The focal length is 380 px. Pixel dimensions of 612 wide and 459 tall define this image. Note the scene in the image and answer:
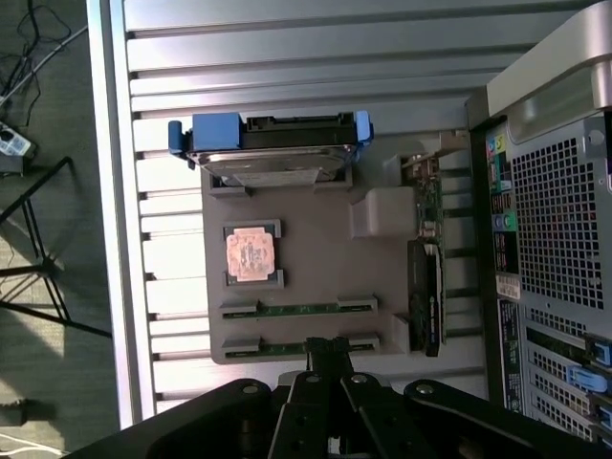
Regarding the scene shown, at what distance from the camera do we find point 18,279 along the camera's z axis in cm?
119.5

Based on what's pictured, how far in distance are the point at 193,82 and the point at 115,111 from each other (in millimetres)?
84

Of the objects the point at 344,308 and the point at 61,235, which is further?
the point at 61,235

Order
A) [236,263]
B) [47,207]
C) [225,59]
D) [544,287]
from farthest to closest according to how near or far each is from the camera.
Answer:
[47,207] → [225,59] → [236,263] → [544,287]

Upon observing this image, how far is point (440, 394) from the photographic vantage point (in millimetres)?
98

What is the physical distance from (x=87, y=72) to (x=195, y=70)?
107.7cm

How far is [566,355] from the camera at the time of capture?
27.9cm

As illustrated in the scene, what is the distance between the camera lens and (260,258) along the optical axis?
0.35 m

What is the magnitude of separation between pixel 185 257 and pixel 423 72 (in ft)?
0.98

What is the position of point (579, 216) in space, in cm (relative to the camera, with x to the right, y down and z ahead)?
(18.2, -1.2, 24.8)

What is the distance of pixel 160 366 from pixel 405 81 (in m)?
0.37

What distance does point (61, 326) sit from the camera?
3.941 feet

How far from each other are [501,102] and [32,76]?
4.681 feet

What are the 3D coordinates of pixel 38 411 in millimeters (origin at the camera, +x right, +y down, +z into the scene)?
(-867, 578, 1212)

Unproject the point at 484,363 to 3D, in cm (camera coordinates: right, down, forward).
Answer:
(17.6, 12.7, 36.6)

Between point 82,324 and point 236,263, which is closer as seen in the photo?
point 236,263

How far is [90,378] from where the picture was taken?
1.21m

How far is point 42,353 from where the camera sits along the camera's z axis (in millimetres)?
1205

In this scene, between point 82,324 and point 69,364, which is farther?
point 69,364

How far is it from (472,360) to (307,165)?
0.873ft

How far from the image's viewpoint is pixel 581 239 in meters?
0.25

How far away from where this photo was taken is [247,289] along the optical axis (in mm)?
350

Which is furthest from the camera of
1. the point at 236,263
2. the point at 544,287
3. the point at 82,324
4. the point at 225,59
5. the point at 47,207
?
the point at 47,207
